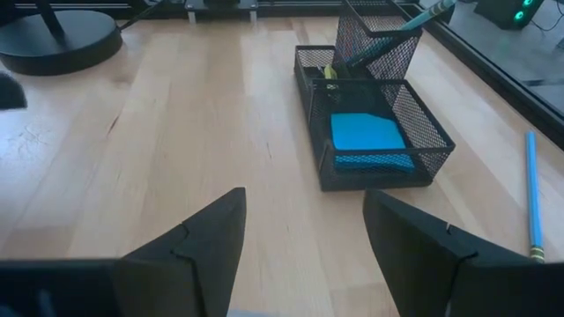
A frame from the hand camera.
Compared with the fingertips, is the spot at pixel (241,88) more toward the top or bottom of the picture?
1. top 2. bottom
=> 1.
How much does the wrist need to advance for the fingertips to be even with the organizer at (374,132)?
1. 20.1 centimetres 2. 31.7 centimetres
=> 1.
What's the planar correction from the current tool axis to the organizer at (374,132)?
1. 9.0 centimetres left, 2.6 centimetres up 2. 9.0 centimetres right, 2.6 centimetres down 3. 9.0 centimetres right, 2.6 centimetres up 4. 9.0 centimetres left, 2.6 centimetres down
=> 2.
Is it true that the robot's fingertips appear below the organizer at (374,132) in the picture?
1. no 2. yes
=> 2.
